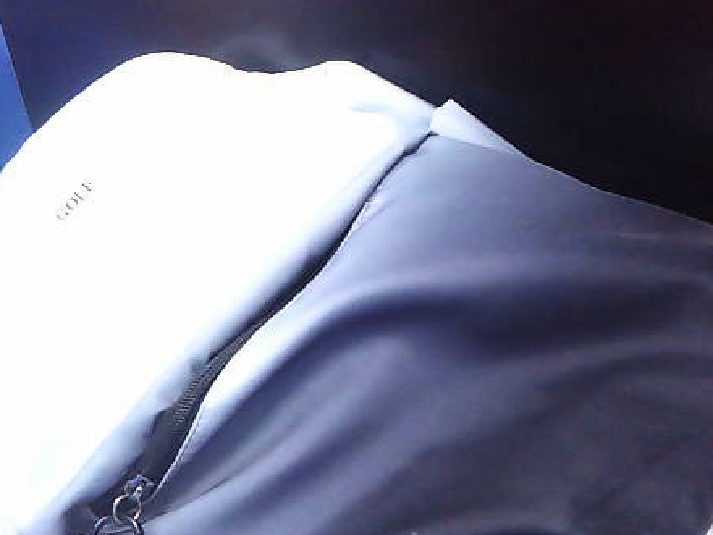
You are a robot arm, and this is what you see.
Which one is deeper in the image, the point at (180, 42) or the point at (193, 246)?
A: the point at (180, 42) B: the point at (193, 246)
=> A
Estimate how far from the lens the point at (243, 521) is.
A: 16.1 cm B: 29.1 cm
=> B
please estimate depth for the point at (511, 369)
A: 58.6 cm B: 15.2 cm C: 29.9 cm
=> C
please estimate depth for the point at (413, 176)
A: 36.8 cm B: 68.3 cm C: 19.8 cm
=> A
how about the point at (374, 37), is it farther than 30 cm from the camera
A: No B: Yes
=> B
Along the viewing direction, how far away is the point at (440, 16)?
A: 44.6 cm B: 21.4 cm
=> A
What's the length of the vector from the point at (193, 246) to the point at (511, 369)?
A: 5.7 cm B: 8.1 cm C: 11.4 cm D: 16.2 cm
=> D
